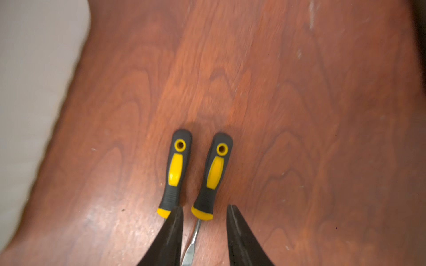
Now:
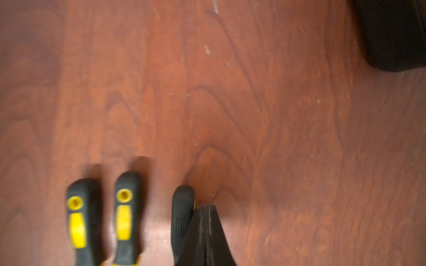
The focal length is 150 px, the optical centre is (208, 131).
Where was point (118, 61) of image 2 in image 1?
[228, 45]
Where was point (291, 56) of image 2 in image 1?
[365, 76]
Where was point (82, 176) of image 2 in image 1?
[178, 128]
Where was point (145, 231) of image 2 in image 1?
[219, 190]
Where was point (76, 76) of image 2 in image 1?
[193, 47]
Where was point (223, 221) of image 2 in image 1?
[287, 198]
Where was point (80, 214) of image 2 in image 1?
[182, 156]
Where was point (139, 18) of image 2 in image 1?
[251, 17]
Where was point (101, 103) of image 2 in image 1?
[207, 73]
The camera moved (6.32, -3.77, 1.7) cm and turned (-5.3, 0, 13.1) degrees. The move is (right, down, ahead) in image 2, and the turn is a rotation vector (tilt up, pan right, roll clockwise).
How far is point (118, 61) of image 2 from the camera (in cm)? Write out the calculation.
In image 1: (228, 45)
Lens distortion: small, but non-square pixels can throw off triangulation
Estimated depth ≈ 10.5 cm
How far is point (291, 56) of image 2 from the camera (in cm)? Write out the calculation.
In image 1: (365, 76)
Lens distortion: small, but non-square pixels can throw off triangulation
Estimated depth ≈ 10.9 cm
